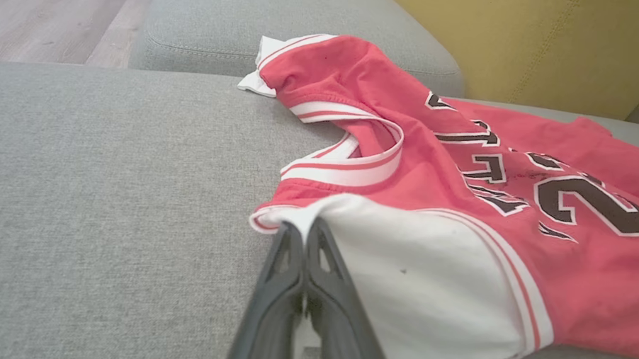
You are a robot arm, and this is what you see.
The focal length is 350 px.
please estimate depth for the spot at pixel (66, 106)
(in m) Return JSON.
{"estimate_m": 0.257}
The spot at pixel (88, 293) and the spot at pixel (428, 338): which is further from the camera? Return JSON.
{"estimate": "spot at pixel (88, 293)"}
Checking: how far is the spot at pixel (35, 110) from my camera right now (m)? Return JSON.
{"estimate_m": 0.248}
distance camera the spot at pixel (105, 37)
(in m) Return JSON.
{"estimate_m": 1.196}
closest to cam between the spot at pixel (466, 281) and the spot at pixel (592, 42)? Return JSON.
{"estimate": "spot at pixel (466, 281)"}
Based on this photo, what's the distance between the spot at pixel (88, 293) and the spot at pixel (105, 37) (m)? Return JSON.
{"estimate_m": 1.350}
